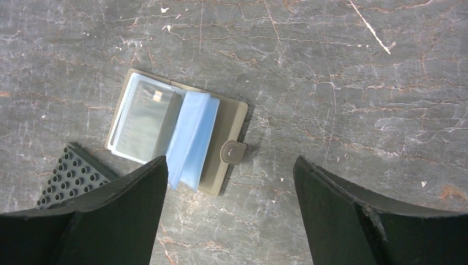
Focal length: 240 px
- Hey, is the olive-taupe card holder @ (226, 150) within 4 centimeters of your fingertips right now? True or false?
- false
